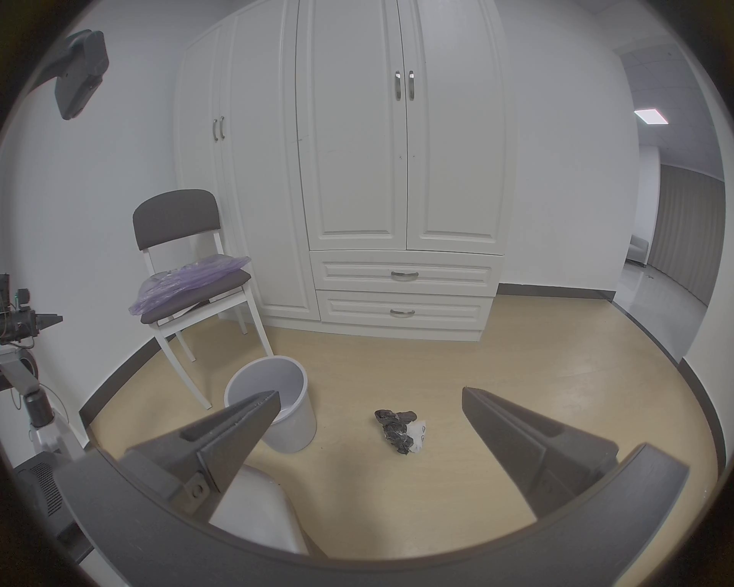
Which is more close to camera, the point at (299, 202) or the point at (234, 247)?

point at (299, 202)

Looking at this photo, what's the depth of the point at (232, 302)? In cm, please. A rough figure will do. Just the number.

61

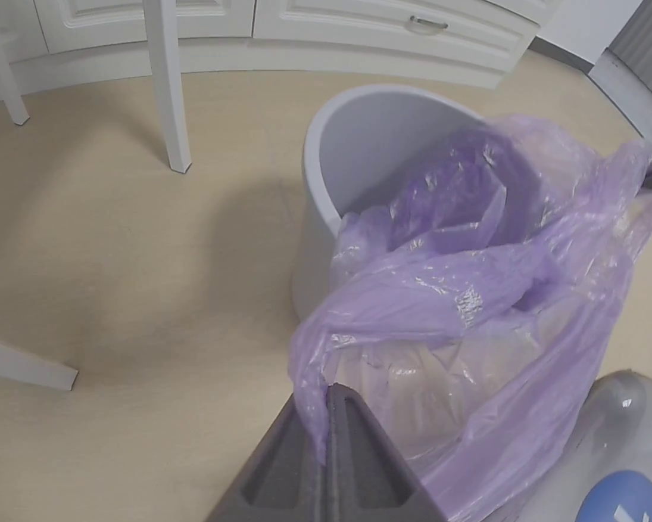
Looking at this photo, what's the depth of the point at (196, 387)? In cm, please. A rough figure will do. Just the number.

32

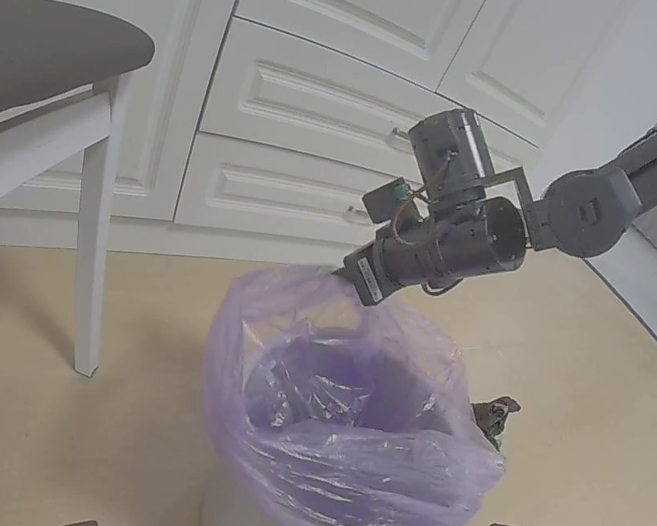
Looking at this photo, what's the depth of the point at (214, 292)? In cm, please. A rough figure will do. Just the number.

76

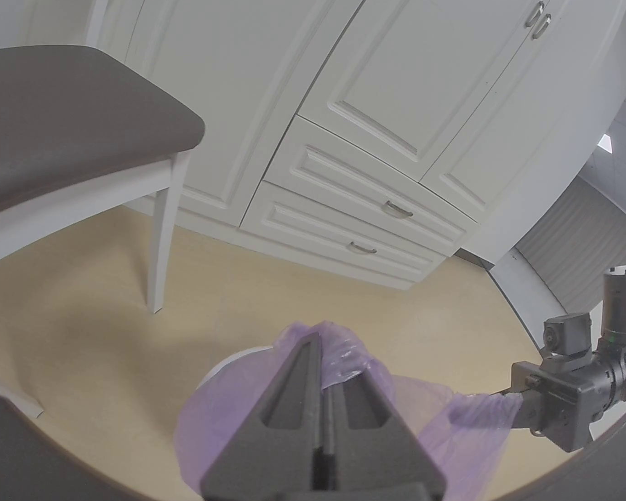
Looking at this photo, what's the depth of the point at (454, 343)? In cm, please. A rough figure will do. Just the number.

97

